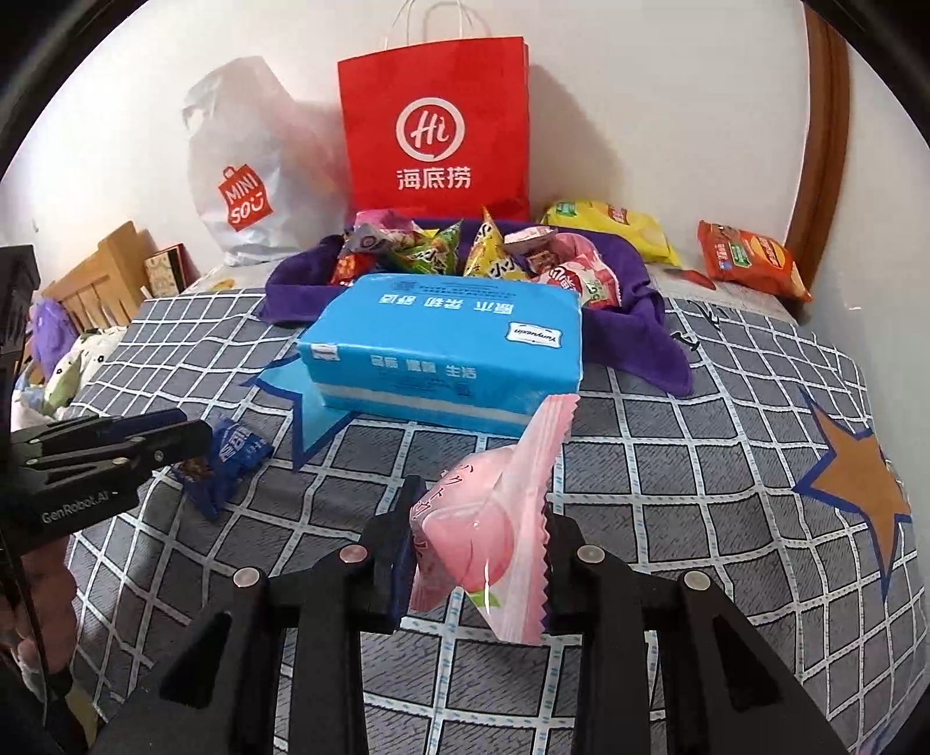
1. The purple cloth located at (628, 339) to the pink snack packet located at (479, 522), how far?
18.9 cm.
2. In this picture, how far from the camera is the blue tissue pack located at (440, 349)?
17.1 cm.
3. I want to know how far the red paper bag located at (437, 116) is from the camera.
31.7 cm.
4. Is the pink snack packet located at (479, 522) nearer to the camera than the blue packet located at (211, 478), or the other way round?
The pink snack packet.
5. Before I pick it up, is the blue tissue pack located at (440, 349) wider than 20 cm? Return a boolean.
False
